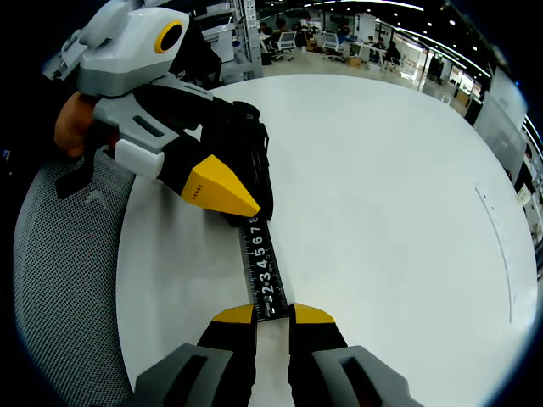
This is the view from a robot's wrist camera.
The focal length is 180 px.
Operator: How far is pixel 258,345 located from the blade at 262,262?
Robot: 6.9 cm.
Operator: Hey, which is nearer the camera, pixel 353,80 or the blade at 262,262?
Robot: The blade at 262,262.
Operator: Depth of pixel 270,66 from the viewer?
Robot: 245.4 cm.
Operator: Is pixel 184,190 more distant from the camera than 20 cm? Return a boolean.
Robot: False
Operator: Depth estimate for pixel 215,77, please.
Robot: 68.3 cm.
Operator: Work out which of pixel 271,317 and pixel 344,192 is closer to the camera.
Robot: Pixel 271,317.
Operator: In this picture, how far from the camera is pixel 258,345?
Robot: 11.3 cm.
Operator: What distance is there between pixel 271,317 and pixel 184,190?
Robot: 10.1 cm.
